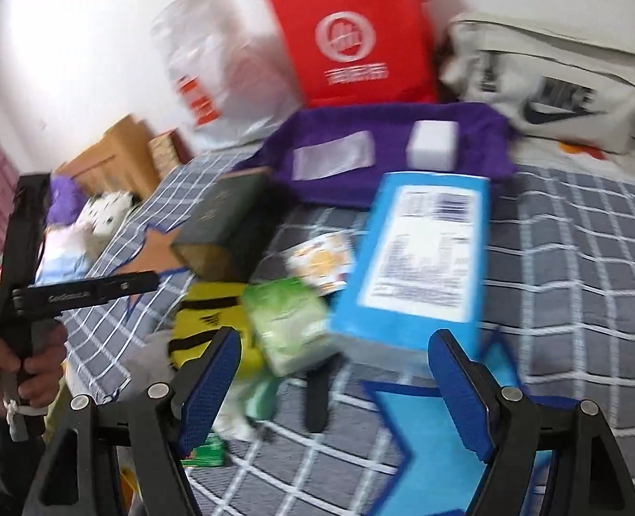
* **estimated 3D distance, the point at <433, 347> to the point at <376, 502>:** 12.5 centimeters
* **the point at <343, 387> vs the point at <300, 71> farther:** The point at <300, 71>
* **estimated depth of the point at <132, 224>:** 47.2 centimeters
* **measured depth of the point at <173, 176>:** 55.0 centimeters
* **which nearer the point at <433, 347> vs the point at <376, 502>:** The point at <433, 347>
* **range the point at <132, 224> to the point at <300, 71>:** 40.8 centimeters
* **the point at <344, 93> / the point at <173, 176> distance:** 37.6 centimeters
